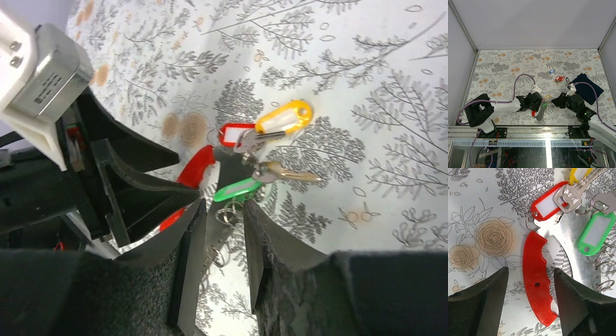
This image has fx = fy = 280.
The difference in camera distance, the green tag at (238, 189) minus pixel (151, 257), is 6 in.
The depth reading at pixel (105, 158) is 7 in.
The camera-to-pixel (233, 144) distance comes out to 10 in.
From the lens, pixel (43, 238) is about 17 in away.
